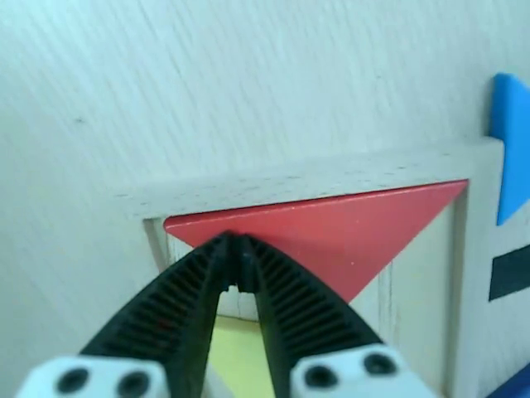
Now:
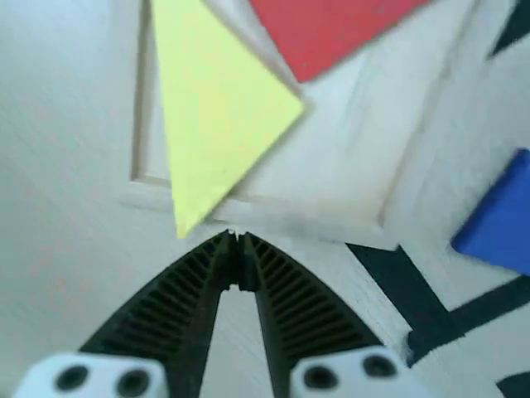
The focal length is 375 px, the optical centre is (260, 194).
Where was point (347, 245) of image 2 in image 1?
out of view
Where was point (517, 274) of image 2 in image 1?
out of view
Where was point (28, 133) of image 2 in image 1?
[63, 265]
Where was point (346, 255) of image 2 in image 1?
out of view
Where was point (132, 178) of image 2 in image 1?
hidden
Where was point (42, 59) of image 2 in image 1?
[104, 204]
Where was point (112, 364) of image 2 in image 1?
on the gripper
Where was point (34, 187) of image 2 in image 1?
[51, 314]
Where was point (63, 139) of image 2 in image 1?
[100, 278]
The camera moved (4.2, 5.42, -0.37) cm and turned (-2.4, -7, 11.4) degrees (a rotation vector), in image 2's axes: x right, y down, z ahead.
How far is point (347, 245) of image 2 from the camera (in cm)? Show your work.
Match in image 1: out of view, so can't triangulate
Depth ≈ 16.5 cm
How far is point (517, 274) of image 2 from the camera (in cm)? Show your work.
Match in image 1: out of view, so can't triangulate
Depth ≈ 17.2 cm
